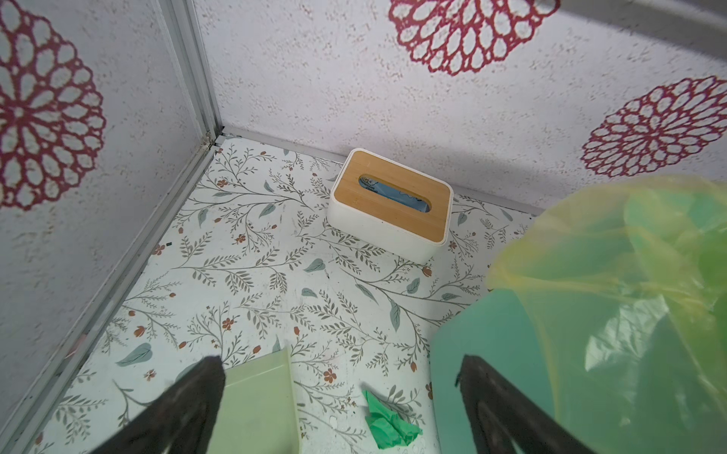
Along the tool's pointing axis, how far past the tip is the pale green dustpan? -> 92 mm
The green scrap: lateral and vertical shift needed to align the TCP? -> 58 mm right / 227 mm down
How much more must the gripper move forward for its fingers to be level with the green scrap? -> 92 mm
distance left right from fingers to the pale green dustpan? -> 88 mm left
